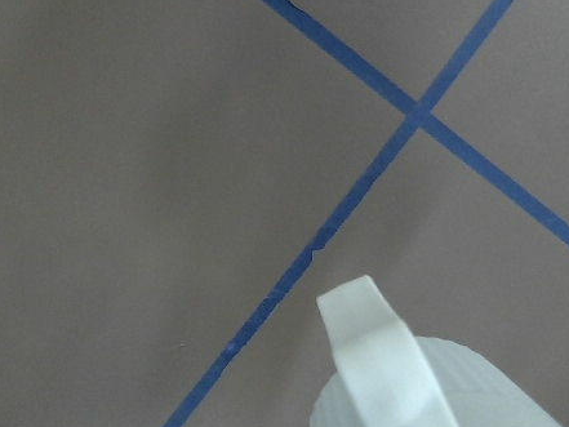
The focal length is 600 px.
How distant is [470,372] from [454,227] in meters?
0.204

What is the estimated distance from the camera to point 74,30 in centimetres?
33.5

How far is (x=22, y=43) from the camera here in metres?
0.335

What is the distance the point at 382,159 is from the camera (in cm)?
35.8

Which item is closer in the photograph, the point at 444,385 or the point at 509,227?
the point at 444,385

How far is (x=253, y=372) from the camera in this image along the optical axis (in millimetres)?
381

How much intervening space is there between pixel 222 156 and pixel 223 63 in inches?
2.04

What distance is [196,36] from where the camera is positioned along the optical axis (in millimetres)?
339

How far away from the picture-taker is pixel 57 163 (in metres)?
0.348

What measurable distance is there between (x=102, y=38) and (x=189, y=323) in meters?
0.174

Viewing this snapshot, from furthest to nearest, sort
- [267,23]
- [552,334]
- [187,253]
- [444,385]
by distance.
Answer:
[552,334]
[187,253]
[267,23]
[444,385]

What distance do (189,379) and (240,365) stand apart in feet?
0.113

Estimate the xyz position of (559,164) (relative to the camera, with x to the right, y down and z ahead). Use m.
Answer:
(0.166, -0.029, 0.365)

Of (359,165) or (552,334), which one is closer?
(359,165)

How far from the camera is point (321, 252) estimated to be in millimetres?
368

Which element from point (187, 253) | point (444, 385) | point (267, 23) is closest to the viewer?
point (444, 385)

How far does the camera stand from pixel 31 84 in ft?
1.112

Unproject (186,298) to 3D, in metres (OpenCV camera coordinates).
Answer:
(-0.061, 0.053, 0.369)

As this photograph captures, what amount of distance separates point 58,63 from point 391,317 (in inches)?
10.33

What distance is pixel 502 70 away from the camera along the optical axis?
35.2 cm

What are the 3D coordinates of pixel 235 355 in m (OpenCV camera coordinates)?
(-0.031, 0.091, 0.378)

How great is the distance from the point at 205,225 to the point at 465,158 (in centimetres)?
16.0

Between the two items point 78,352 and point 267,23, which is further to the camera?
point 78,352
